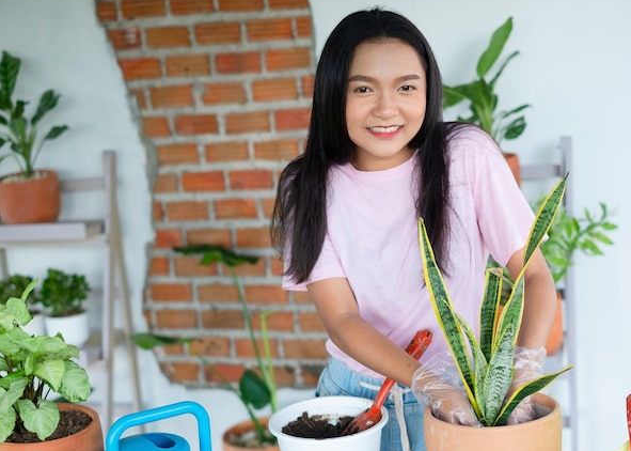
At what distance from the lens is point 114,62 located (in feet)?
8.78

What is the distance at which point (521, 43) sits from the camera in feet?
7.88

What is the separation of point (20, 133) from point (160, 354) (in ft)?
2.84

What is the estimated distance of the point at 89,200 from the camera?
9.19 feet

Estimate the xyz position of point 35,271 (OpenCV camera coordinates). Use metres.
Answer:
(-0.97, 0.16, 2.88)

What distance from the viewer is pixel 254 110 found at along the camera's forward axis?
2580mm

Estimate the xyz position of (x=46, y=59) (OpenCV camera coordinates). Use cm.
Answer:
(-89, -55, 274)

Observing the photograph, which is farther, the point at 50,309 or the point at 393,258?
the point at 50,309

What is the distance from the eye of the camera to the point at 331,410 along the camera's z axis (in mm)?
1220

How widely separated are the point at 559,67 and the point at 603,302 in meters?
0.71

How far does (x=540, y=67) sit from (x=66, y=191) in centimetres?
158

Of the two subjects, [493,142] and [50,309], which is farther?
[50,309]

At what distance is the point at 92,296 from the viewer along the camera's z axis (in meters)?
2.86

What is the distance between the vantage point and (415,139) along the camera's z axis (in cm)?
142

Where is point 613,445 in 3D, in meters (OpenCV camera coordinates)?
(0.92, 0.67, 2.55)

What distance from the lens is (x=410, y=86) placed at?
4.32ft

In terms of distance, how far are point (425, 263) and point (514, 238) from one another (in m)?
0.29

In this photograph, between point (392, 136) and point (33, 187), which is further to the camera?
point (33, 187)

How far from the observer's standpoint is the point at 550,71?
2.40 meters

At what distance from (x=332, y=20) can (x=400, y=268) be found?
4.25 ft

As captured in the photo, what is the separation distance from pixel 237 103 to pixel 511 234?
57.1 inches
